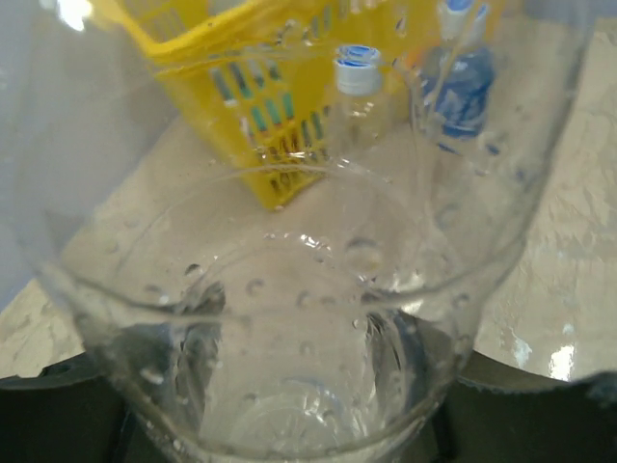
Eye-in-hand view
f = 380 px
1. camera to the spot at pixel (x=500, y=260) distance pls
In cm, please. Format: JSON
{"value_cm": 40}
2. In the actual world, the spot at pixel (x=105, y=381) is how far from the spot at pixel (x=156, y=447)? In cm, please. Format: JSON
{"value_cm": 3}
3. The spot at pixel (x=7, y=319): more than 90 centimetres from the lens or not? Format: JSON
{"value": false}
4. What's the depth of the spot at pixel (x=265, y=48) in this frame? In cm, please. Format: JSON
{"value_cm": 30}
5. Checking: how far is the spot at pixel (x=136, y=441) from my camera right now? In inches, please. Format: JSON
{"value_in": 3}
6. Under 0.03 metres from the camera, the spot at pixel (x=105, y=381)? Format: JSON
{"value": false}
